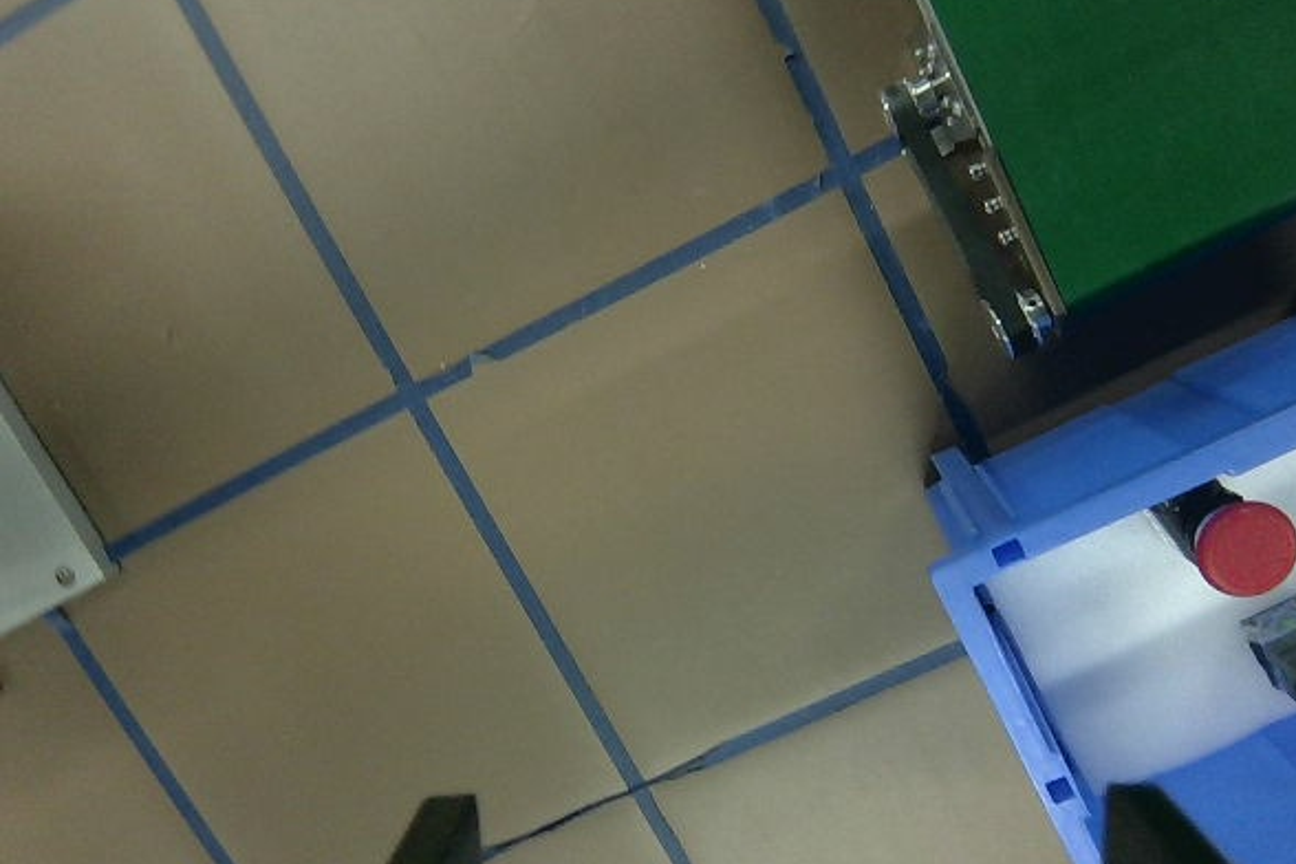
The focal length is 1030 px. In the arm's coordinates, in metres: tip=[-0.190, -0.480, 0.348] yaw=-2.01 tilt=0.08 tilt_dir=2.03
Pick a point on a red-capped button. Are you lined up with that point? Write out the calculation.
Red-capped button: pixel (1246, 541)
Spot straight below the gripper: (770, 436)
Offset right in the image ≈ 0.181 m
Offset up in the image ≈ -0.025 m
Image right, in the arm's axes = (cos(yaw), sin(yaw)) = (cos(-2.01), sin(-2.01)) = (-0.425, -0.905)
Image up, in the arm's axes = (-sin(yaw), cos(yaw)) = (0.905, -0.425)
Move = offset right × image right + offset up × image up = 0.181 × (-0.425, -0.905) + (-0.025) × (0.905, -0.425) = (-0.100, -0.153) m
Goal = tip + move = (-0.190, -0.480) + (-0.100, -0.153) = (-0.290, -0.633) m
Length of the move = √((-0.100)² + (-0.153)²) = 0.183 m
Lined up (within 0.02 m)? 0.183 ≥ 0.02, so no
